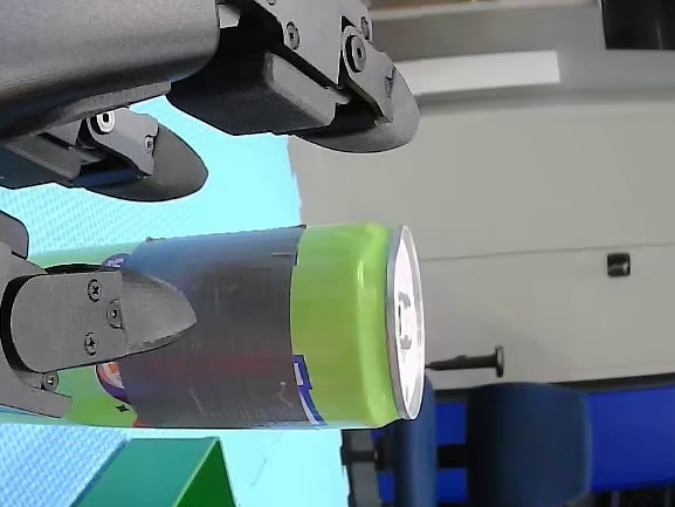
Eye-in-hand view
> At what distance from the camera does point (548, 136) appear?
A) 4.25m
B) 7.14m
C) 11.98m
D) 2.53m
D) 2.53m
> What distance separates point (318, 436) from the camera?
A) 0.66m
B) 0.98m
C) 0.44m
A) 0.66m
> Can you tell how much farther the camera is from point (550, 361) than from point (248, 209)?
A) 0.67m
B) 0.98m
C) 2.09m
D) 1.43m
C) 2.09m
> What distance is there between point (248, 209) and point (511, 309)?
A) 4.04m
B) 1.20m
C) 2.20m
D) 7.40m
C) 2.20m
